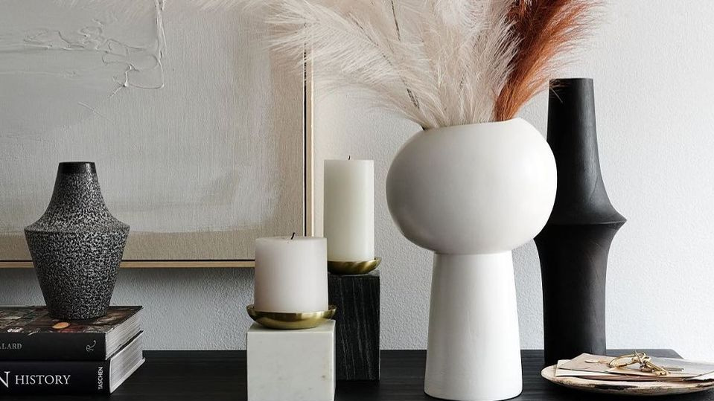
In this picture, how far from the camera is the black tall vase located at (575, 228) (feet)? Leave out the unit.
6.0
Please estimate how far the white pillar candle located at (349, 209) lies from the white ceramic vase located at (473, 245). [feet] Leave out the unit.
0.8
Tell me how far into the scene the black marble candle stand sits, measured from the camera. [feet] Leave out the unit.
6.0
11 ft: is the dark speckled vase located at (77, 245) farther than that from the camera? Write 1 for yes and 0 for no.
0
Estimate how far the ceramic plate located at (630, 385) lies from the dark speckled vase located at (77, 245) in the physical scene. [feet] Leave out the unit.
2.6
What's the distance to the white ceramic vase located at (473, 245) from the camera position (feet)? Leave out the unit.
5.6
between the surface at (304, 107) and the surface at (478, 372) which is further from camera
surface at (304, 107)
Give the 3D distance separating the black tall vase located at (575, 228) and the black marble candle stand located at (356, 325). [feet] Leave out the unit.
1.1
